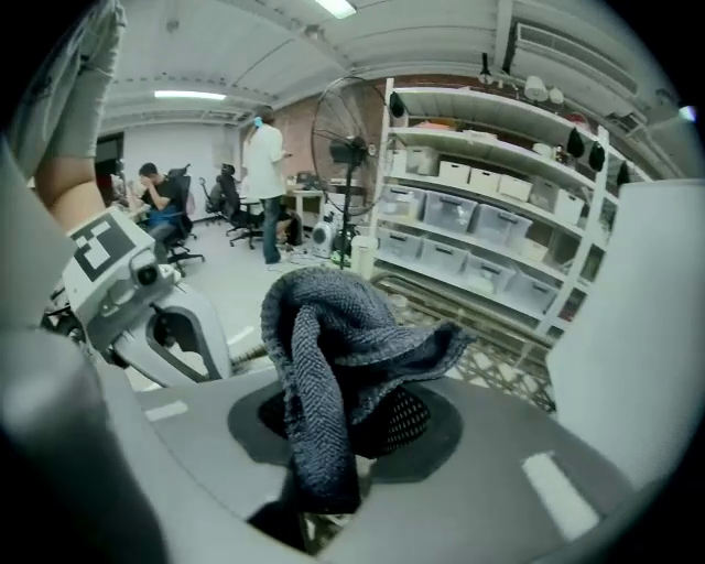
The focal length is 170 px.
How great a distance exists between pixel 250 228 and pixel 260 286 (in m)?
1.289

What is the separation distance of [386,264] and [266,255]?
136.5cm

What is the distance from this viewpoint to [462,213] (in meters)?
1.170

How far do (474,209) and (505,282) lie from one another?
675 mm

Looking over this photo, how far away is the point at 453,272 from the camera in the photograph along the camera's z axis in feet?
4.761

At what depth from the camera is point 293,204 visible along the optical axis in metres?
2.611

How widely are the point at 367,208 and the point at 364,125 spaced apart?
1.206 meters

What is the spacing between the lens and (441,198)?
1.196 meters

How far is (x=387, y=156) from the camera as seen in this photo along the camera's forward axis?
1.352 metres

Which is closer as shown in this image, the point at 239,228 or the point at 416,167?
the point at 416,167

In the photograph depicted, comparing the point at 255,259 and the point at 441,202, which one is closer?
the point at 441,202

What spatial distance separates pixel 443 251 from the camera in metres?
1.412

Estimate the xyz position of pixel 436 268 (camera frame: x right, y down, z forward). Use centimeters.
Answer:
(85.1, -10.5, 153.3)

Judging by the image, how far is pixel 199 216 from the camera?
308.2 cm

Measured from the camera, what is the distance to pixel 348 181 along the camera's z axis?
37.35 inches

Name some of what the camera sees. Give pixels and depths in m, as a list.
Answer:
- pedestal fan (350, 149): 0.789 m

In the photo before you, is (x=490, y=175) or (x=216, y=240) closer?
(x=490, y=175)

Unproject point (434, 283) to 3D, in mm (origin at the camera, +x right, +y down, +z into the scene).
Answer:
(877, 51, 1630)
